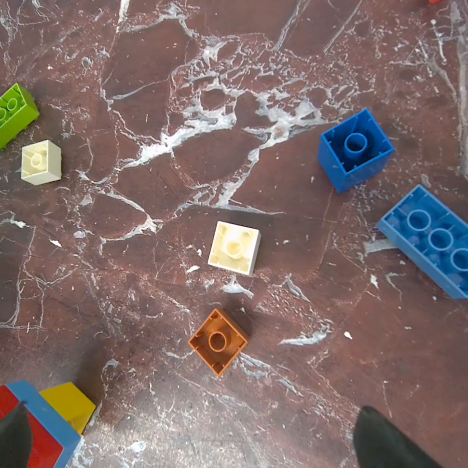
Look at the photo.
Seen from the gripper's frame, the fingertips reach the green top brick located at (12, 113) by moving 0.191 meters left, 0.044 meters up and 0.298 meters forward.
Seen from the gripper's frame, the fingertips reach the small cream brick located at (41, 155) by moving 0.148 meters left, 0.013 meters up and 0.255 meters forward.
